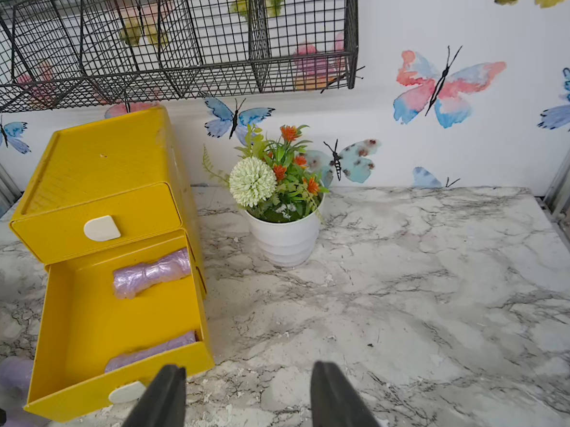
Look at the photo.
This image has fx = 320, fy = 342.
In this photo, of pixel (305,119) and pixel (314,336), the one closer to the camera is pixel (314,336).
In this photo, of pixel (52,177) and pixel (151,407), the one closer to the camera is pixel (151,407).
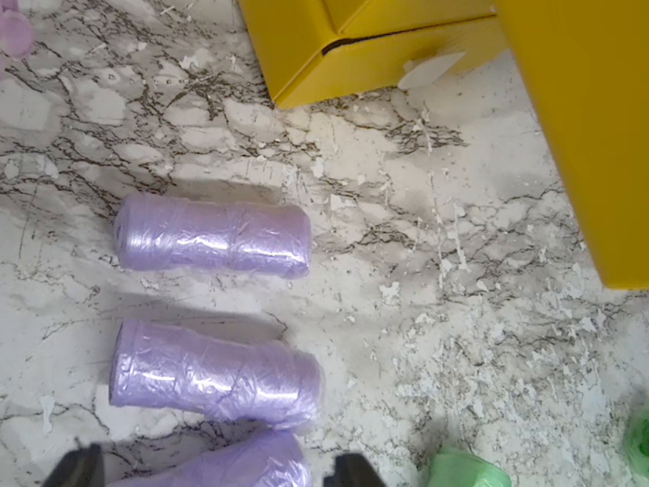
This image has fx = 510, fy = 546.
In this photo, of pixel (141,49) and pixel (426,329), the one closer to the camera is pixel (141,49).
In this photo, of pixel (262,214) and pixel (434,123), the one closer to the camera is pixel (262,214).
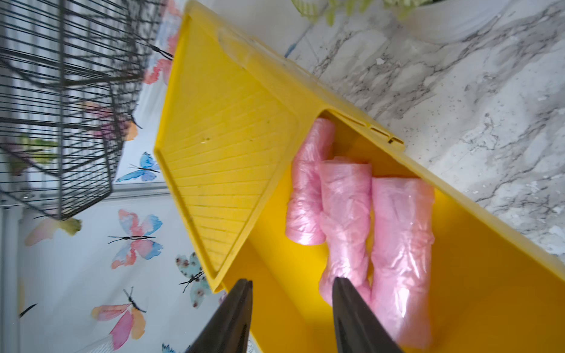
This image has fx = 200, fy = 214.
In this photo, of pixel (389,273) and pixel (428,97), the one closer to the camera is pixel (389,273).
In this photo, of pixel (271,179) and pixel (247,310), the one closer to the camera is pixel (247,310).
